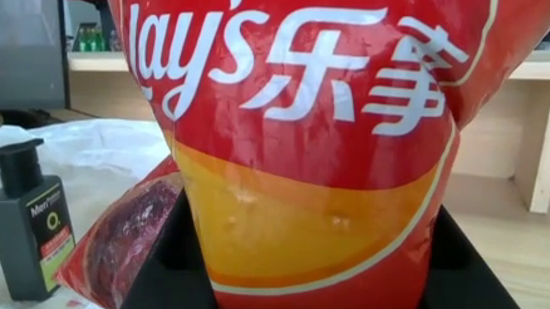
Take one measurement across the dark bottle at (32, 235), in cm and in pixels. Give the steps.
True size ≈ 13.6 cm
Edge pixels: (10, 144), (48, 297)
Size in the image = sqrt((48 - 10)^2 + (297 - 144)^2) = 158 px
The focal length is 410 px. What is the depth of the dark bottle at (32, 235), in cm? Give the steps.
Distance from the camera = focal length * true size / size in the image = 410 * 13.6 / 158 = 35.3 cm
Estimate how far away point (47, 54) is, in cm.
65.3
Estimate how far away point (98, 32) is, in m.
2.548
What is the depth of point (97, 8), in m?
2.577
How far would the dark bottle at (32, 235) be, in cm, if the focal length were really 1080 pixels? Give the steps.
Distance from the camera = focal length * true size / size in the image = 1080 * 13.6 / 158 = 93.0 cm
